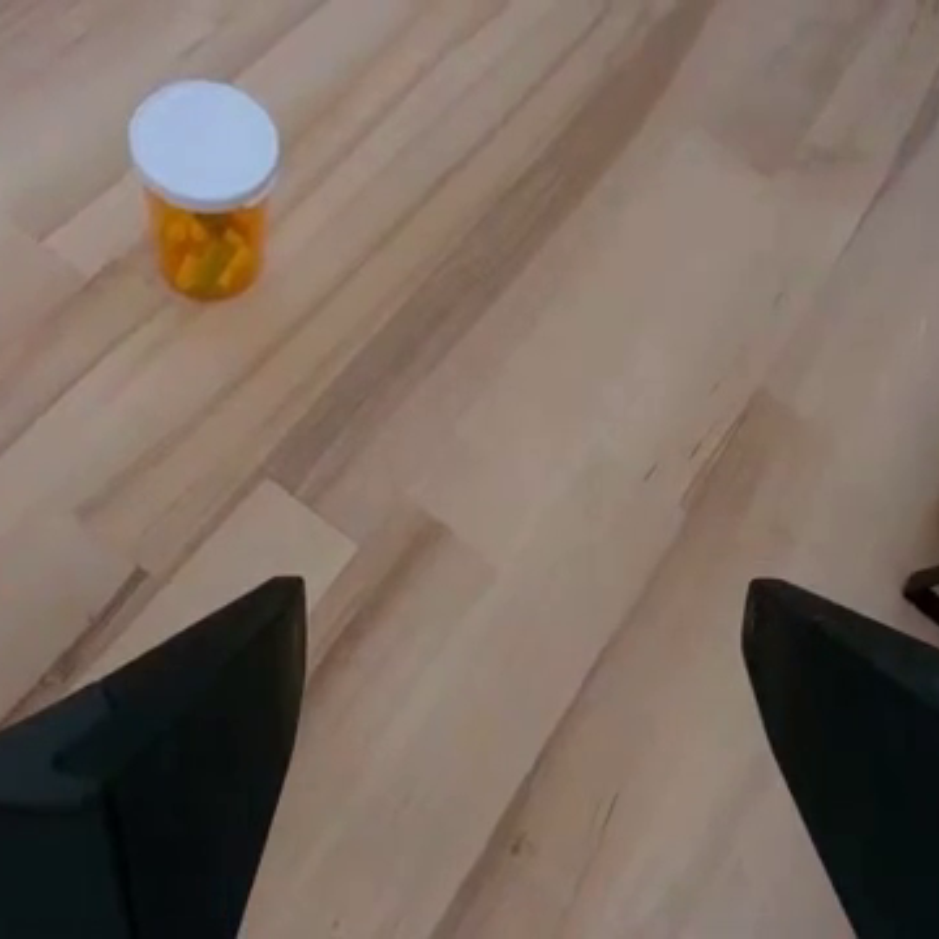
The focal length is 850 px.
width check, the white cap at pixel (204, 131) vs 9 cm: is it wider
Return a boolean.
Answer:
false
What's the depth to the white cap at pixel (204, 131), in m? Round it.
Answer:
It's roughly 0.26 m from the lens.
